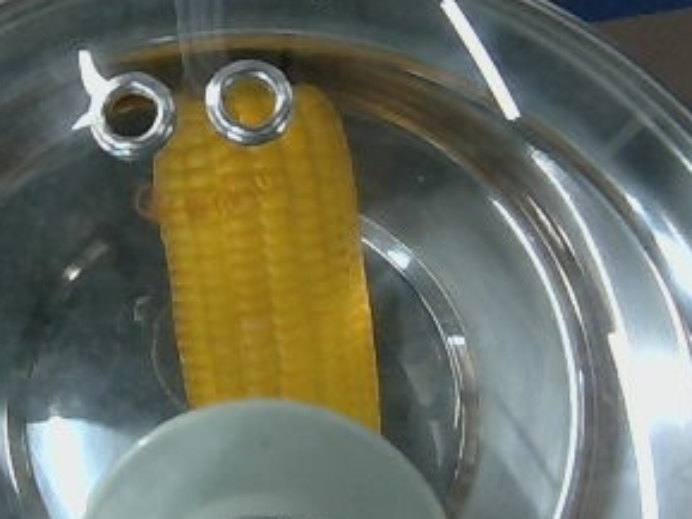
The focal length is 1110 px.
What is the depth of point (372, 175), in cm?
27.3
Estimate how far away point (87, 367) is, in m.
0.30
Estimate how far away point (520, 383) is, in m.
0.29
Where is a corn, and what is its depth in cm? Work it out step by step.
Location: (257, 218)
Edge pixels: (170, 278), (360, 254)
Apparent size = √((360 - 170)² + (278 - 254)²) = 192 px
Actual size ≈ 4.6 cm
Depth = focal length × actual size / apparent size = 1110 × 4.6 / 192 = 26.6 cm
